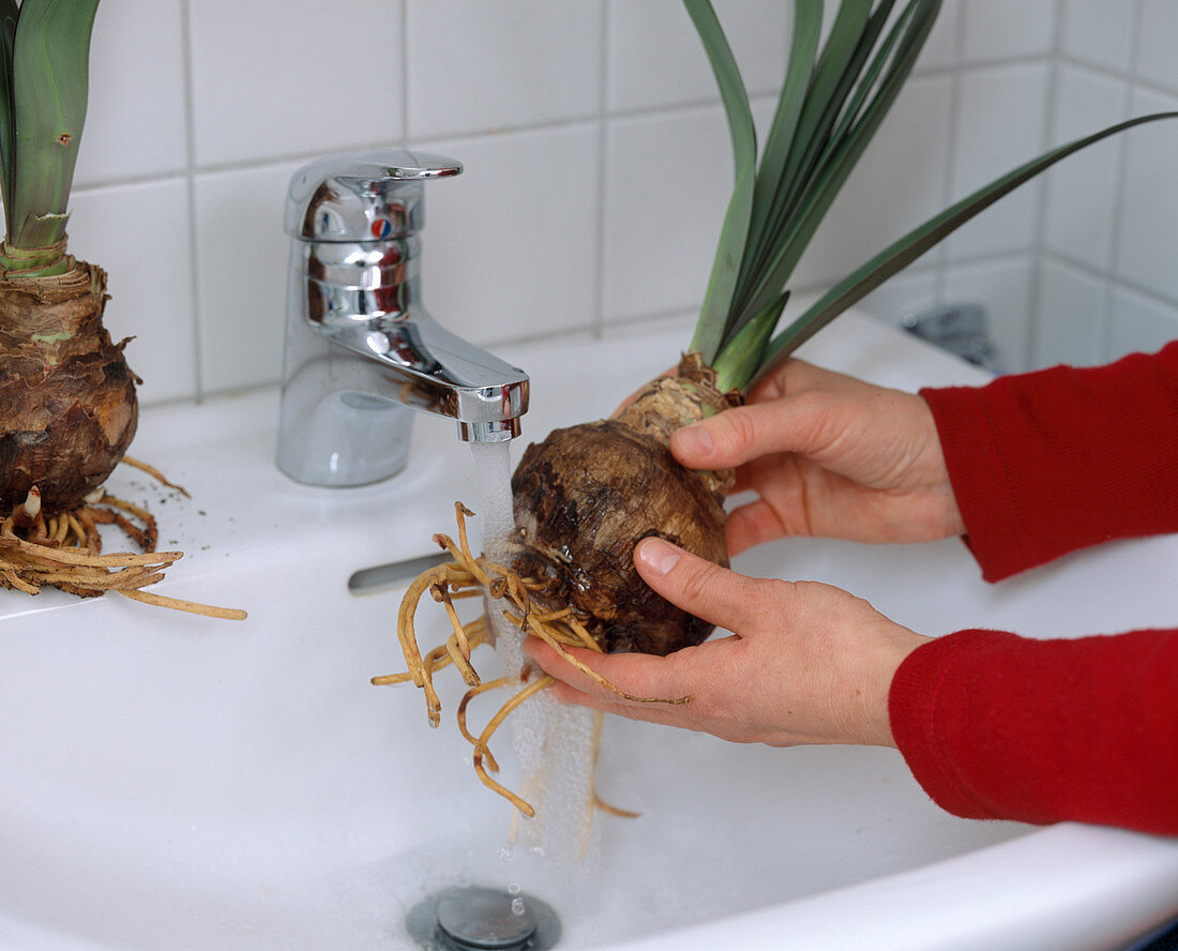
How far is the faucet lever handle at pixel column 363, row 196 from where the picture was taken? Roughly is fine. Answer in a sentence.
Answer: Along the camera's viewing axis, the faucet lever handle at pixel column 363, row 196 is 87 cm out.
